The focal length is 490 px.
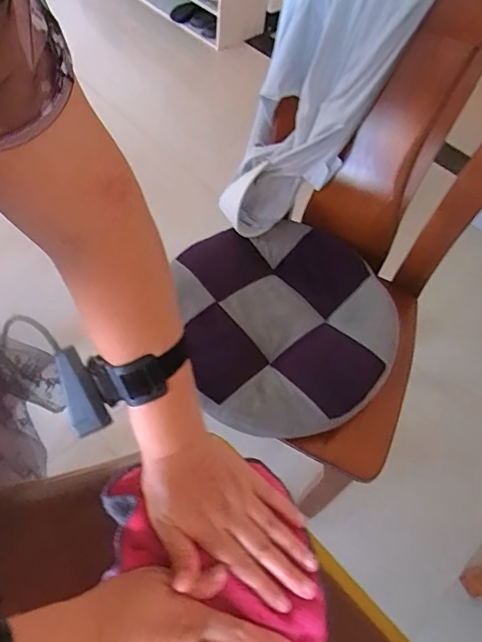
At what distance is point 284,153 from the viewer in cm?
88.6

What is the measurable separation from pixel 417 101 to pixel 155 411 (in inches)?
25.98

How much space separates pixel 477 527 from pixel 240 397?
69.2 cm

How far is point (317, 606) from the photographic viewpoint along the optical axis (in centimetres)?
38.9

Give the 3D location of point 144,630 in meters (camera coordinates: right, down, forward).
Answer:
(-0.068, 0.216, 0.343)

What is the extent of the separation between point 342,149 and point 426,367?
2.132 feet

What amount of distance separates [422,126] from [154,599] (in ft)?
2.516

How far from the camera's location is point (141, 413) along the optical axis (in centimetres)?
38.6

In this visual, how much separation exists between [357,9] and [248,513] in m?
0.756

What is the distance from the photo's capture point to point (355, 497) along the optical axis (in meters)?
1.080

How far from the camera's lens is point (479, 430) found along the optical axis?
1235mm

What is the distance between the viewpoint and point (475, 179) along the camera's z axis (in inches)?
32.95

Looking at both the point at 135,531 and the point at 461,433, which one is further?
the point at 461,433

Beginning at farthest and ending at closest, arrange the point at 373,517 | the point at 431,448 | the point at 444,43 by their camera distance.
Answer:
the point at 431,448 → the point at 373,517 → the point at 444,43

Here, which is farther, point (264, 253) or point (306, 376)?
point (264, 253)

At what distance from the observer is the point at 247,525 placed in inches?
15.90

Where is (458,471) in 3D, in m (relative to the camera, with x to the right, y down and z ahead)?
(0.501, 0.345, 1.169)

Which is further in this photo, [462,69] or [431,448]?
[431,448]

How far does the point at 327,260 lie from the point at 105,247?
26.85 inches

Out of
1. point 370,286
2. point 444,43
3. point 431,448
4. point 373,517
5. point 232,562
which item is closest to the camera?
point 232,562

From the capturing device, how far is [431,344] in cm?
126.6

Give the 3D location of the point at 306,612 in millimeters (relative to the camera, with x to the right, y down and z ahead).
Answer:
(49, 224, 386)

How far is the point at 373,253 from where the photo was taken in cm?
96.7
